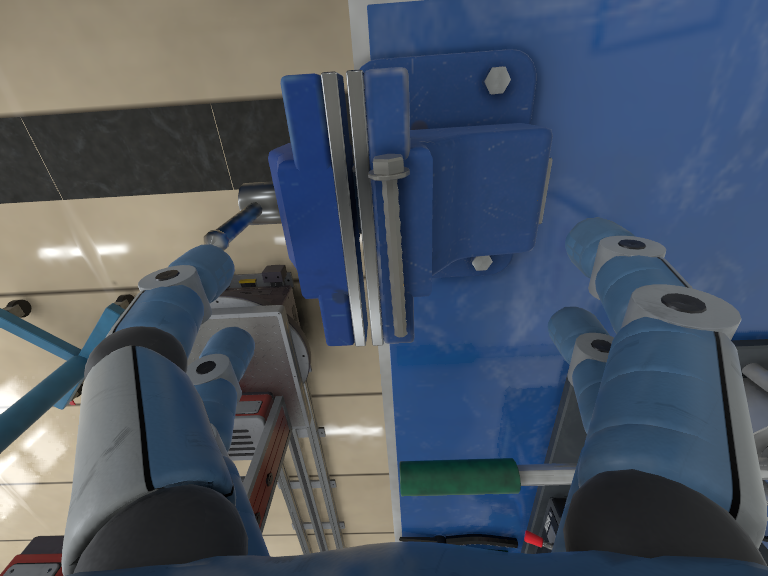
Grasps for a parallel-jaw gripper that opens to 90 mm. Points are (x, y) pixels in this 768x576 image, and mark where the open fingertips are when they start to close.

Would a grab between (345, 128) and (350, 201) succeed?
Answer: No

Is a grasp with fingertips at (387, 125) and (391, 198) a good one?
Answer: Yes

